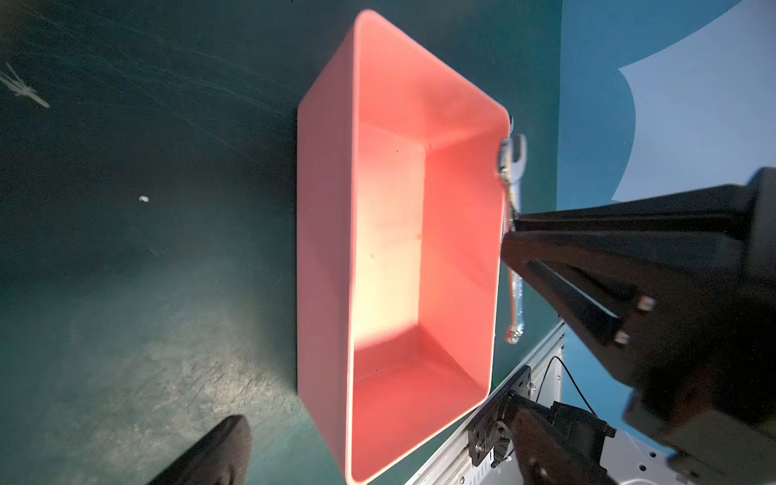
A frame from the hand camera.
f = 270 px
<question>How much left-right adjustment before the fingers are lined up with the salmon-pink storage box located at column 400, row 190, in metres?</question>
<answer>Probably 0.015 m right.</answer>
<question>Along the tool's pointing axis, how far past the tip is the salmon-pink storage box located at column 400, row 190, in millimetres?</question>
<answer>Around 193 mm to go.</answer>
